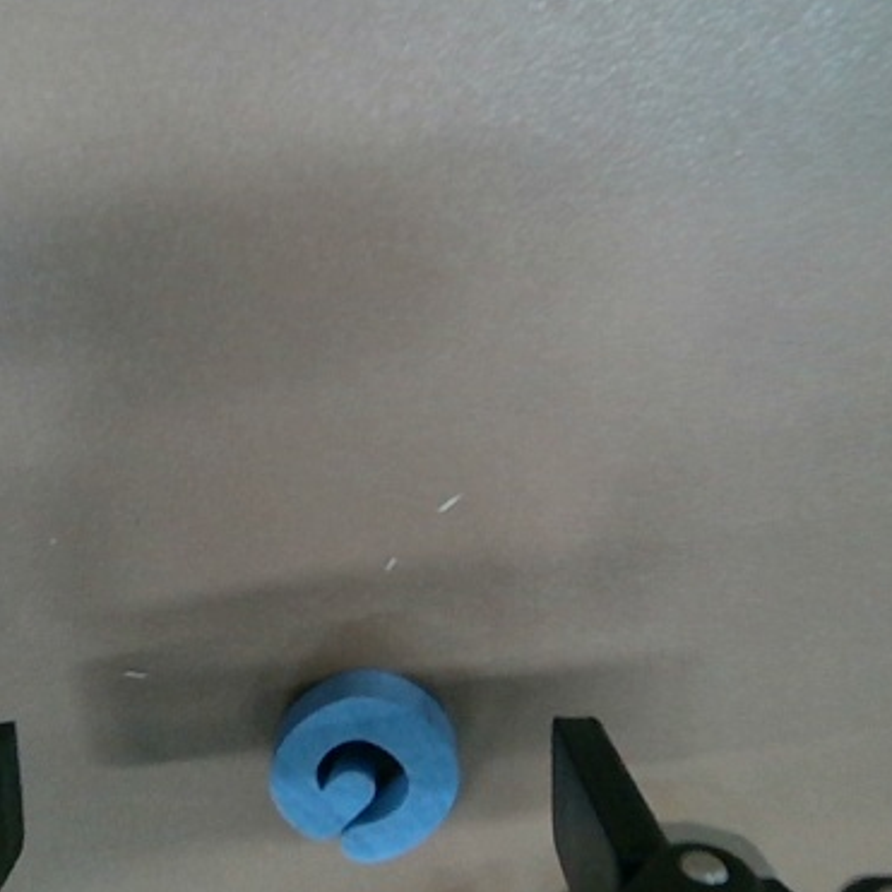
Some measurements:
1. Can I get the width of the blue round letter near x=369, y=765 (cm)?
about 3.2 centimetres
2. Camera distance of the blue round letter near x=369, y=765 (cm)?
about 15.6 centimetres
